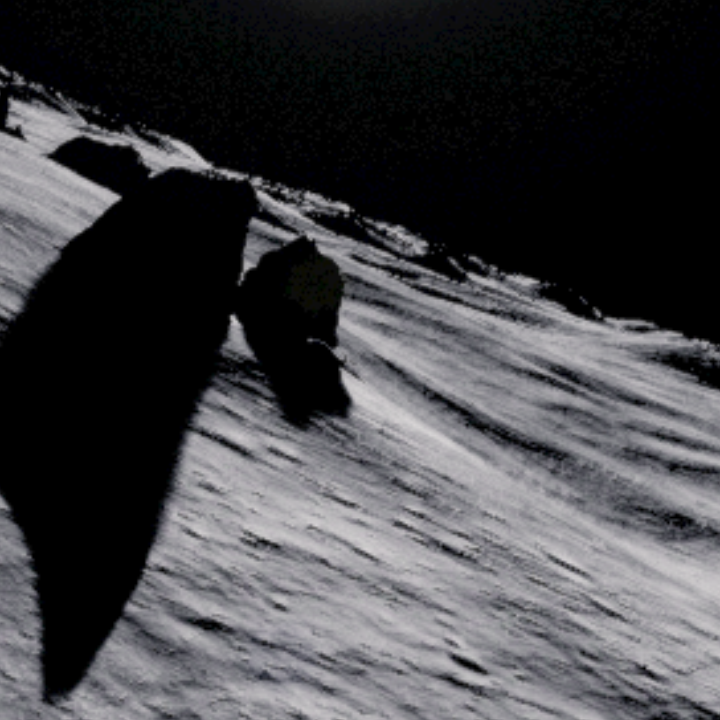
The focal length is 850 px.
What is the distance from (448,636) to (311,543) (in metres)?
3.68

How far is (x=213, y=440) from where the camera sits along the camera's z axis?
22.7m

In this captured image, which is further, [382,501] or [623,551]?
[623,551]

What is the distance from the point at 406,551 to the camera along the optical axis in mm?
20934

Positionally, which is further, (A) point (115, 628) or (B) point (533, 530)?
(B) point (533, 530)

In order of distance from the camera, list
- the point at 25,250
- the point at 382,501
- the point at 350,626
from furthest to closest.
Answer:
1. the point at 25,250
2. the point at 382,501
3. the point at 350,626

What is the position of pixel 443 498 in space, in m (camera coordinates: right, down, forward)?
(2.66, 4.66, 27.37)

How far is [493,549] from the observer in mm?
24545

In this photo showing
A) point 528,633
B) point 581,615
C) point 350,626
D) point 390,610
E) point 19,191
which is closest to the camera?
point 350,626

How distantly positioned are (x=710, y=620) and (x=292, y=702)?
21480mm

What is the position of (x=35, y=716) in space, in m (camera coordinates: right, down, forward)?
(-4.01, 4.43, 9.82)

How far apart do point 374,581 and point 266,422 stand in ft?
32.1

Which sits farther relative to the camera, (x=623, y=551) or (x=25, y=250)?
(x=623, y=551)

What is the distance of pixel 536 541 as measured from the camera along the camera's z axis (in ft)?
91.6

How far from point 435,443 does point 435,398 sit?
1609 inches

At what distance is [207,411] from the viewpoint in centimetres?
2516

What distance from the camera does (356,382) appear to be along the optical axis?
49707 millimetres

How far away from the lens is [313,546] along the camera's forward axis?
1869 centimetres

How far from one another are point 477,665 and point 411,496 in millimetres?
9702

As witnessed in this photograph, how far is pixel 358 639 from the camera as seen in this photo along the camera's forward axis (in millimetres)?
15438

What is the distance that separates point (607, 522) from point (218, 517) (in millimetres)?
56899

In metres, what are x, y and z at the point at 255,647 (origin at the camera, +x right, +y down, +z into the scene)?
(-1.75, 4.86, 13.64)

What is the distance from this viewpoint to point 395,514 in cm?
2355
